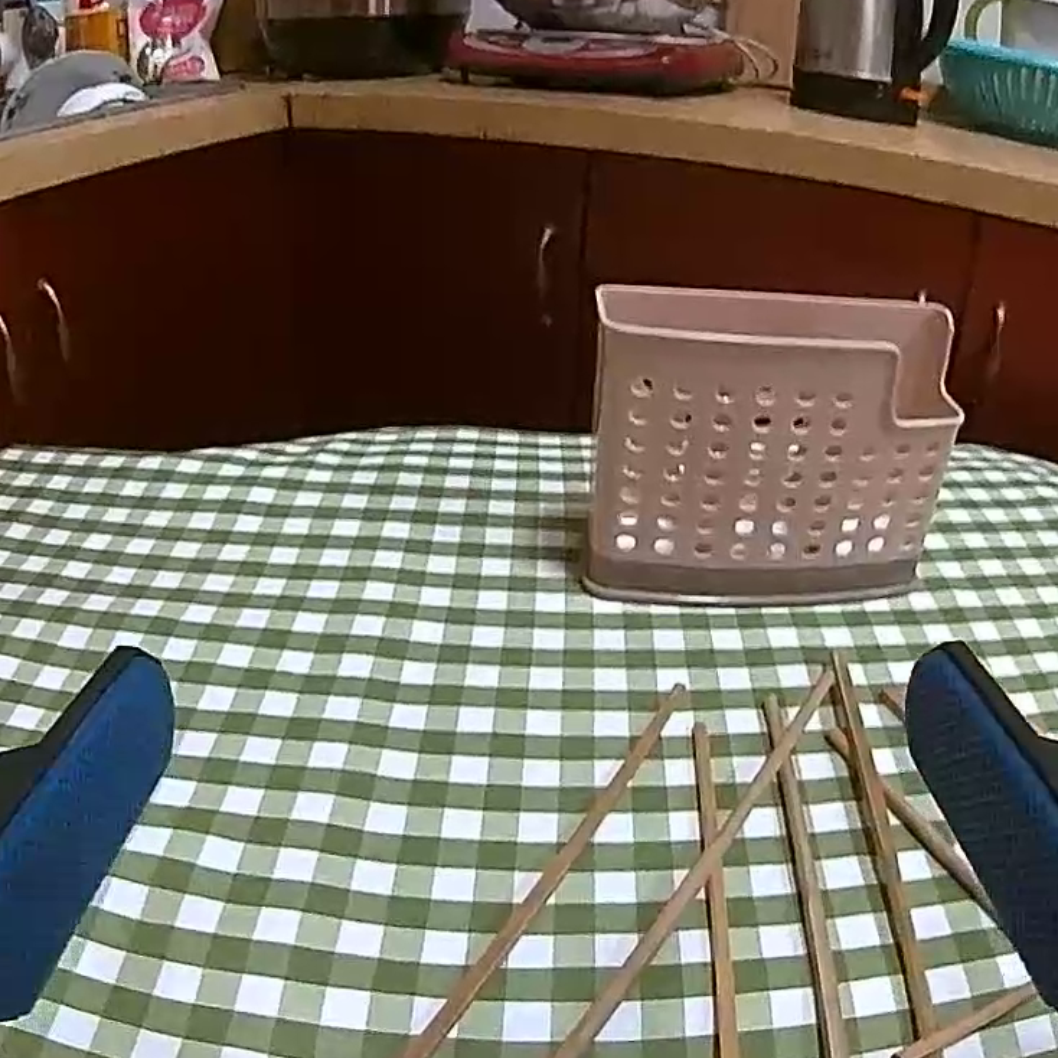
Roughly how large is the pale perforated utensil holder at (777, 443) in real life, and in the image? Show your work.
Physical size ≈ 15.7 cm
Edge pixels: (768, 602), (782, 294)
Size in pixels = √((782 - 768)² + (602 - 294)²) = 308 px
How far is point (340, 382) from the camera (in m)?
1.039
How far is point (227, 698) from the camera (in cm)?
36.0
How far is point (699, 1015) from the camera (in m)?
0.234
